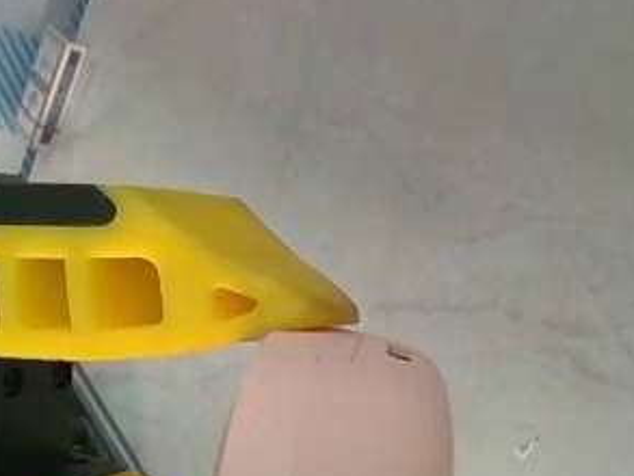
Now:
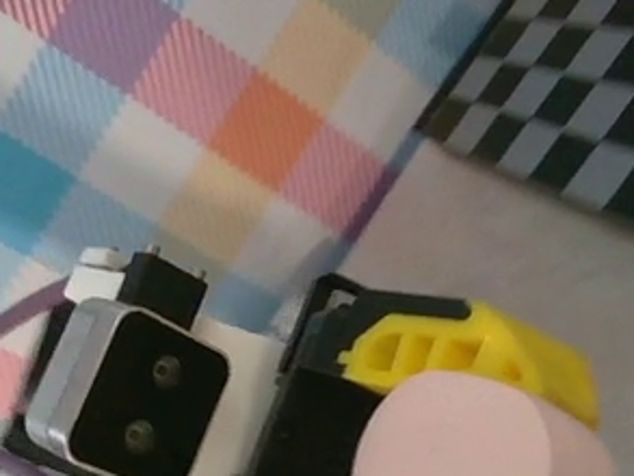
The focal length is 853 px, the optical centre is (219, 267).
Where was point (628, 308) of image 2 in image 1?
out of view
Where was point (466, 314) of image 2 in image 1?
moved
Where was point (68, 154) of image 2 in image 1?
out of view
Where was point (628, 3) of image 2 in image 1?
out of view
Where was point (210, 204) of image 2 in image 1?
out of view
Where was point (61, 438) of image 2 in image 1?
moved
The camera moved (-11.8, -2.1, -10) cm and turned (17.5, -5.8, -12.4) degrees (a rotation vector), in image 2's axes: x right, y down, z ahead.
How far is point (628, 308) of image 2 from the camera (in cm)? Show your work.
In image 1: out of view, so can't triangulate
Depth by eye ≈ 51.4 cm
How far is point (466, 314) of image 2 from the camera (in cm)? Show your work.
In image 1: it moved, so can't triangulate
Depth by eye ≈ 20.1 cm
